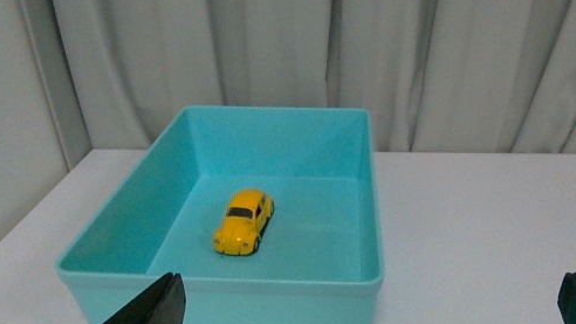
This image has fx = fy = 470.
Q1. how much left or right till im lined up with the teal bin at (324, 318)
A1. Left 7 mm

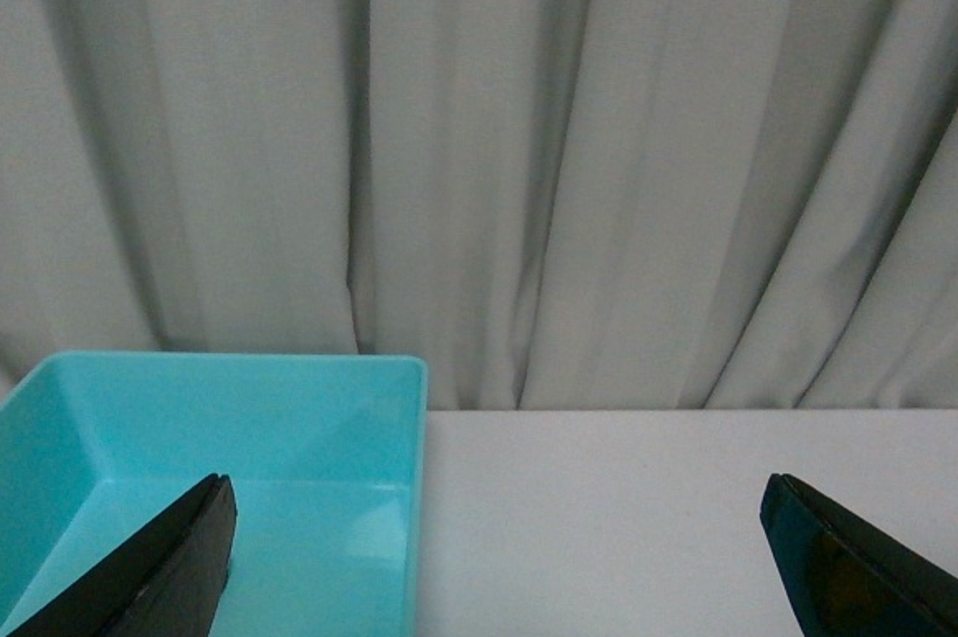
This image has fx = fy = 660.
Q2. how much left or right till im lined up with the turquoise bin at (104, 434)
A2. Left 227 mm

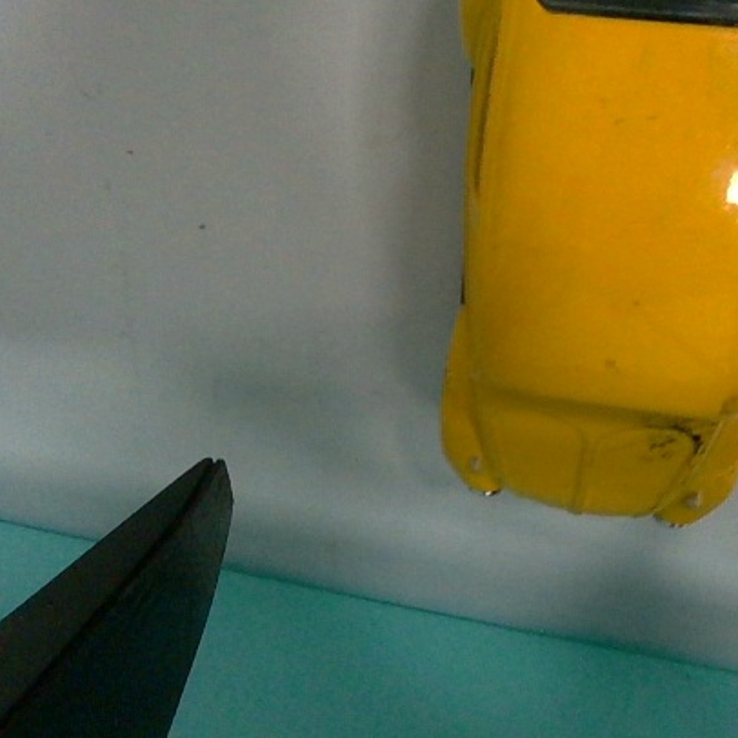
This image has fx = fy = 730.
Q3. how much left or right till im lined up with the yellow beetle toy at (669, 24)
A3. Right 12 mm

